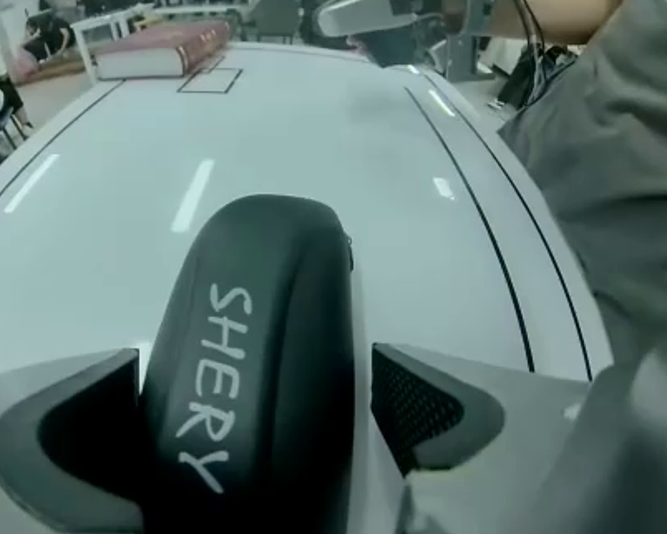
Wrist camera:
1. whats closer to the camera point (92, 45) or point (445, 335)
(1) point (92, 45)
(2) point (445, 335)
2
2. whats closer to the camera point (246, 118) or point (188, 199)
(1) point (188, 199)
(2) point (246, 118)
1
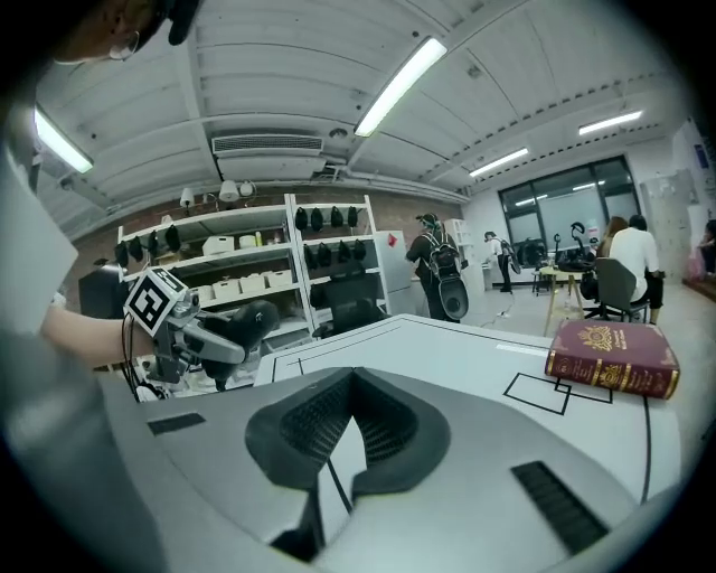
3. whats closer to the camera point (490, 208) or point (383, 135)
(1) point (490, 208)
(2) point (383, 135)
2
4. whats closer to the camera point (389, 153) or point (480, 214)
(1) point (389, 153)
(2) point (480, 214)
1
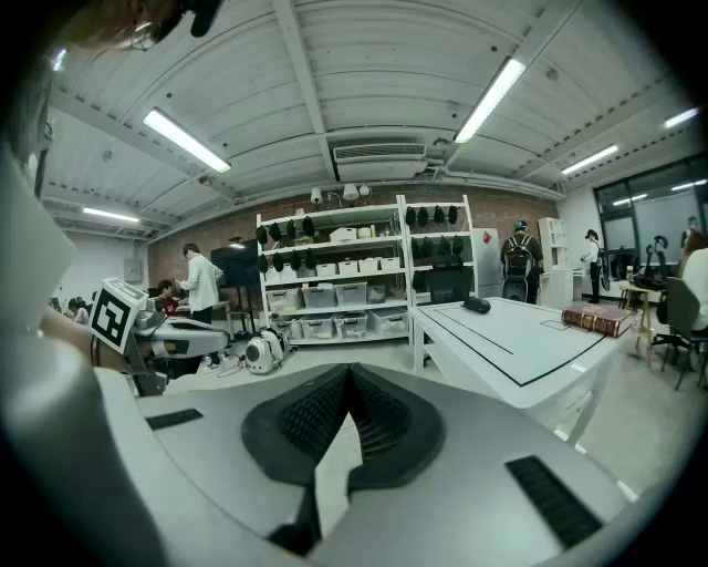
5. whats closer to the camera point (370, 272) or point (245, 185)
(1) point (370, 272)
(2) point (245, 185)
1
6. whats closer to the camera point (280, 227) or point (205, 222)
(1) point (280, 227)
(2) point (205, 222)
1
